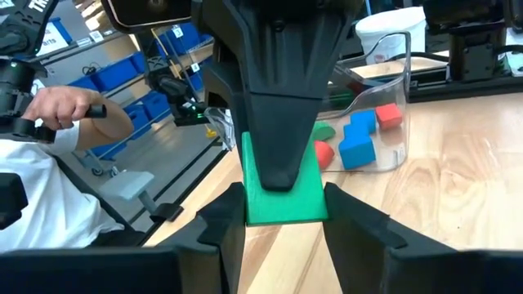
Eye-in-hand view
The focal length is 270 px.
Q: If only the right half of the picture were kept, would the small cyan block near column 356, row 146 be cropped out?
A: no
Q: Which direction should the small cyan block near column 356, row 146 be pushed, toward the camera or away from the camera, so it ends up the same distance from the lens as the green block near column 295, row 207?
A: toward the camera
